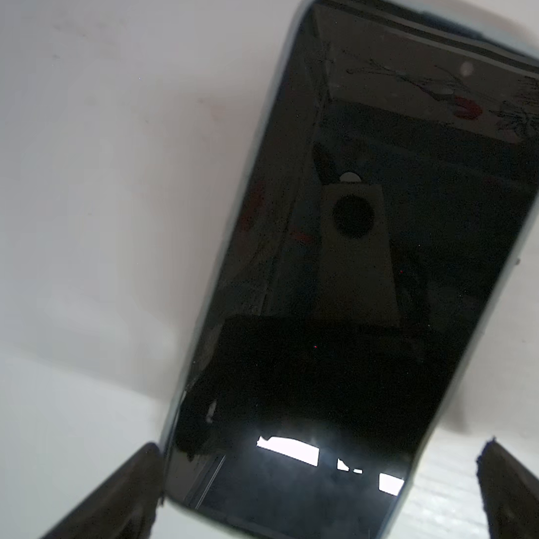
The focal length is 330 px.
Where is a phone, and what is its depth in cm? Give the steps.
Position in the image: (417, 120)
Edge pixels: (231, 222), (480, 328)
Apparent size = √((480 − 231)² + (328 − 222)²) = 271 px
Physical size ≈ 7.8 cm
Distance = focal length × physical size / apparent size = 330 × 7.8 / 271 = 9.5 cm
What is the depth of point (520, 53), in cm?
8.2
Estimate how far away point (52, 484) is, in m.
0.119
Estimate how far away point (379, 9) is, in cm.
8.3
